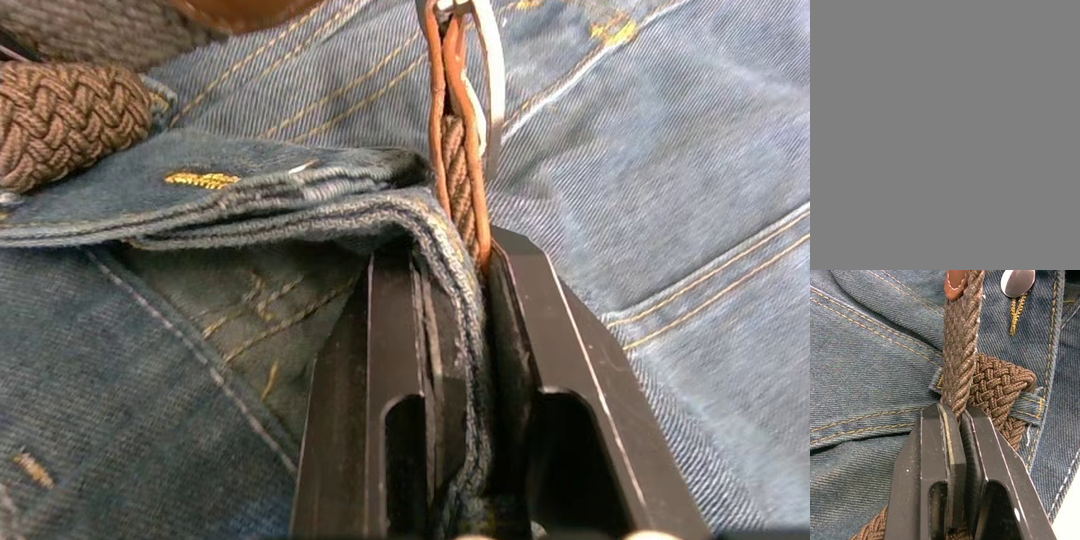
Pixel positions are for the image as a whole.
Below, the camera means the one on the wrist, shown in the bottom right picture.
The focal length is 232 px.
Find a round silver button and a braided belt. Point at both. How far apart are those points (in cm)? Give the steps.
Round silver button: at (1018, 280), depth: about 10.8 cm
Braided belt: at (961, 346), depth: about 7.8 cm
Difference across the image: about 5.1 cm
Depth difference = 10.8 - 7.8 = 3.0 cm
Total distance = sqrt(difference across the image^2 + depth difference^2) = sqrt(5.1^2 + 3.0^2) = 5.9 cm
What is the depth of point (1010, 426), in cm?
9.7
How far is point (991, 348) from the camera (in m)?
0.109
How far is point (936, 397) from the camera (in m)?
0.108
